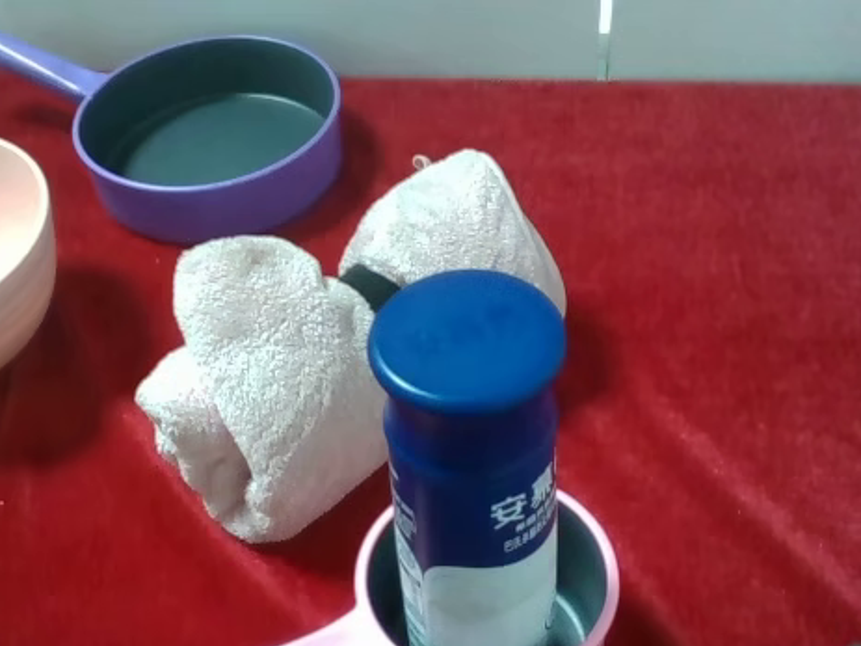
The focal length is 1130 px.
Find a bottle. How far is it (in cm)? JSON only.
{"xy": [469, 343], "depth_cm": 27.3}
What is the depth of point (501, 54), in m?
0.65
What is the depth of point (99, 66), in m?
0.71
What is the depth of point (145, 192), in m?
0.56
